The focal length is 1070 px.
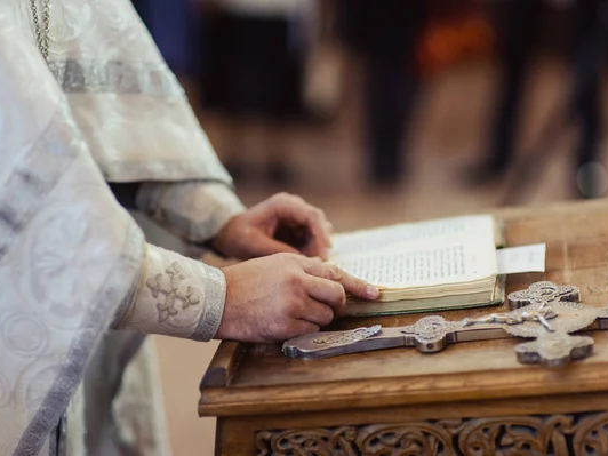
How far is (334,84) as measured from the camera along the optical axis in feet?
15.7

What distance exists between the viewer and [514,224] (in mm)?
1239

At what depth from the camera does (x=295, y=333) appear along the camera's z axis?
2.99ft

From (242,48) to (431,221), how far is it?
2.82 metres

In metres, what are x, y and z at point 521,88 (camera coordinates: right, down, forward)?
(0.77, -0.49, 3.76)

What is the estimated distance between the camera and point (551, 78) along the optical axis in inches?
222

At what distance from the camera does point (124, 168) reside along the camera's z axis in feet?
3.77

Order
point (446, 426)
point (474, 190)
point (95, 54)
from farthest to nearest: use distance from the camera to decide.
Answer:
1. point (474, 190)
2. point (95, 54)
3. point (446, 426)

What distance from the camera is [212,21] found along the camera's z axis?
4.00m

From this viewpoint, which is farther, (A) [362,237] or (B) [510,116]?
(B) [510,116]

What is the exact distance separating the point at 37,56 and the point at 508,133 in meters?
3.06

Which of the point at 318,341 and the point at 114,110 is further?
the point at 114,110

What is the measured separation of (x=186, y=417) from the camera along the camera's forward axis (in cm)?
208

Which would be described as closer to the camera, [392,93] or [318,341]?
[318,341]

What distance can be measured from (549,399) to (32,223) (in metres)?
0.43

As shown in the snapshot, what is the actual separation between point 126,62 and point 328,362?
0.48 meters

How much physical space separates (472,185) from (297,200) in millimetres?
2641

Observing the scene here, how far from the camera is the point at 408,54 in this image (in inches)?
154

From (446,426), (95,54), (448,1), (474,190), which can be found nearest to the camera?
(446,426)

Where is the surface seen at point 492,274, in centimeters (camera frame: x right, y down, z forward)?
(17, 4, 95)

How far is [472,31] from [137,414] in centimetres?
425

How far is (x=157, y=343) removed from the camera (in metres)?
2.53

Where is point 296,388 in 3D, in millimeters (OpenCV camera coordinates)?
(-6, 122, 818)
